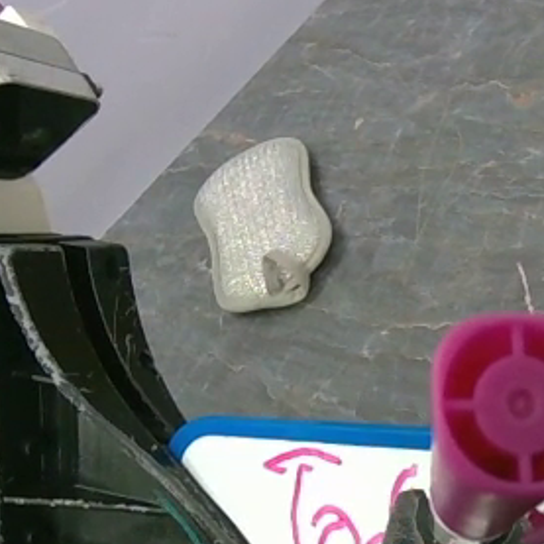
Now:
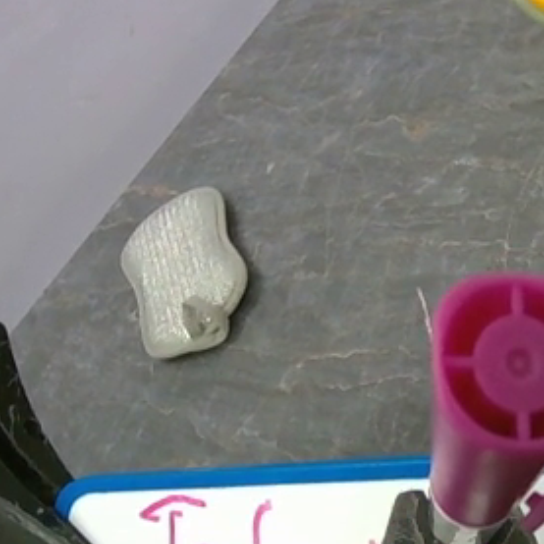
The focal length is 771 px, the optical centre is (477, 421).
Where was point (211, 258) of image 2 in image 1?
[293, 211]
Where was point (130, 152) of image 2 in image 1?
[203, 95]
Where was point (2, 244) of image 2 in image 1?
[66, 178]
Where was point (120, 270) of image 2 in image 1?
[192, 216]
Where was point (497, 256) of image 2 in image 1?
out of view
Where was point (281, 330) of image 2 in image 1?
[365, 294]
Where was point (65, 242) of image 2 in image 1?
[129, 183]
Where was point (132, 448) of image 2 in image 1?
[197, 403]
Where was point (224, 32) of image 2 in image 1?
out of view
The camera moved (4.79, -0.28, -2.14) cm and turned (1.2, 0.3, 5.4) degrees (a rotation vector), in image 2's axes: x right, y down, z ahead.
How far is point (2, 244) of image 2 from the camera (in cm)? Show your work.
In image 1: (66, 178)
Lens distortion: too large to triangulate
Estimated depth ≈ 65.7 cm
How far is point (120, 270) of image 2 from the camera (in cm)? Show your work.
In image 1: (192, 216)
Lens distortion: small
Without the rotation = (192, 216) rotated by (-1.2, -0.3, -5.4) degrees = (172, 261)
Parallax in x = 172 - 120 = 52 px
Pixels from centre = 172 - 477 = -305 px
Depth = (focal length * move right - pixels from centre * move ahead) / parallax = (771 * 4.79 - (-305) * (-2.14)) / 52 = (3693.09 - 652.7) / 52 = 3040.39 / 52 = 58.5 cm
